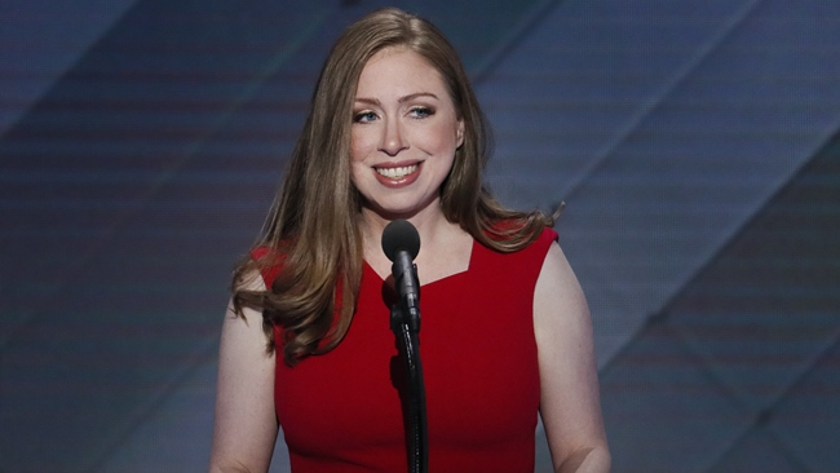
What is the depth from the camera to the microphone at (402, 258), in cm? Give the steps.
Edges: (401, 219), (401, 321)
Actual size across the line of sight ≈ 10.7 cm
Size in the image = 321 − 219 = 102 px
Focal length ≈ 8130 px
Depth = focal length × actual size / size in the image = 8130 × 10.7 / 102 = 852.9 cm
